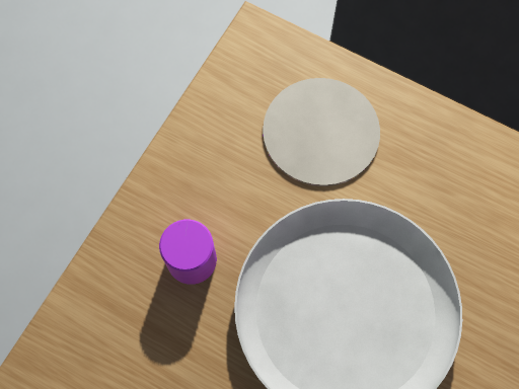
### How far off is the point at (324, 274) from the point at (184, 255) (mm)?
117 millimeters

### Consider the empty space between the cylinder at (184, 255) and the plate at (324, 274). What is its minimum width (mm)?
23 millimeters

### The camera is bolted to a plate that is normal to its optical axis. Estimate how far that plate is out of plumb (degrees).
71°

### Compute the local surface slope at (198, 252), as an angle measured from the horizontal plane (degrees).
0°

